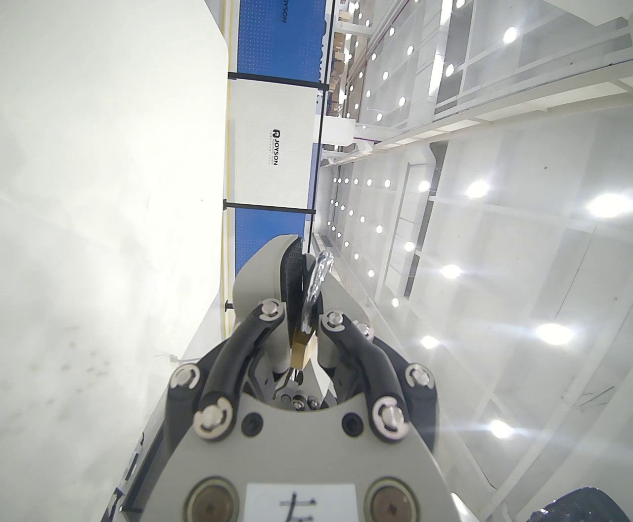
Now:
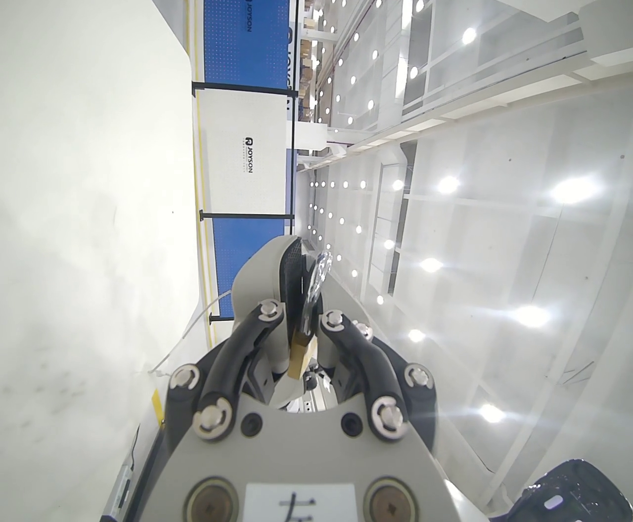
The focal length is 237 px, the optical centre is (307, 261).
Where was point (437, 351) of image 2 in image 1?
[450, 360]
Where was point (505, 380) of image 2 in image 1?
[518, 397]
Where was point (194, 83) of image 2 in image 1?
[228, 72]
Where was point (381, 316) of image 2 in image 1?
[395, 319]
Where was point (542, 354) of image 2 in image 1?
[561, 373]
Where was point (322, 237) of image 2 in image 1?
[341, 234]
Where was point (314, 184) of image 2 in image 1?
[337, 180]
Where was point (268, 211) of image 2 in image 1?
[290, 204]
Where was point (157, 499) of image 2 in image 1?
on the gripper
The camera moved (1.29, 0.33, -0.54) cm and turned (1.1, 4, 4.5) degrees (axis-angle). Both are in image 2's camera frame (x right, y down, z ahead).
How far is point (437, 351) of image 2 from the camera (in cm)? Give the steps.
In image 1: (450, 360)
Lens distortion: small
Corrected for the turn = (450, 360) rotated by (-1.1, -4, -4.5) degrees = (436, 351)
Parallax in x = 436 - 437 = -1 px, too small to triangulate
Depth ~ 495.2 cm
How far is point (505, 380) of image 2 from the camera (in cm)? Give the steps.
In image 1: (518, 397)
Lens distortion: too large to triangulate
Depth ~ 389.0 cm
